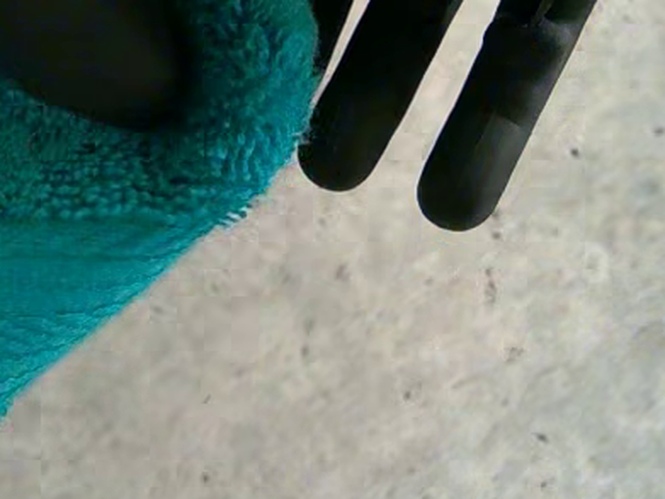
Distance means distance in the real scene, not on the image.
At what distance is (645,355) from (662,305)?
61 millimetres

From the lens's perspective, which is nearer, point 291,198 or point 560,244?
point 291,198

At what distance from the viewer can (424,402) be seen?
27.12 inches

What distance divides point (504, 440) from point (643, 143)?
366 mm

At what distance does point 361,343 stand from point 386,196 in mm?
143

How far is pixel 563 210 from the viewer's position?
2.463 feet

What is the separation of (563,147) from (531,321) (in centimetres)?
18.8

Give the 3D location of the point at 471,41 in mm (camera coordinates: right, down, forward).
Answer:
(142, -213, 696)

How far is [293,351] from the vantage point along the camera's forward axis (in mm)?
625

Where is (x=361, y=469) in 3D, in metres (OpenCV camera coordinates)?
(0.026, 0.209, 0.662)

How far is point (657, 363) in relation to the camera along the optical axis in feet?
2.70

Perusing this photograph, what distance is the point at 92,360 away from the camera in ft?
1.79

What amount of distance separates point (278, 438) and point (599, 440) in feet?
1.26

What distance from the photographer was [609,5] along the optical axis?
75.1 centimetres

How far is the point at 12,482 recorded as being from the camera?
0.52 meters

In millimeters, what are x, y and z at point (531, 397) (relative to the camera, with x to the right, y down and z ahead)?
(208, 155, 747)

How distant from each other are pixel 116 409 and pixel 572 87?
567 millimetres

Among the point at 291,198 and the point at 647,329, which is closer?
the point at 291,198

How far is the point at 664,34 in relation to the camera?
2.608ft

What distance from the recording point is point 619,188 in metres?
0.78
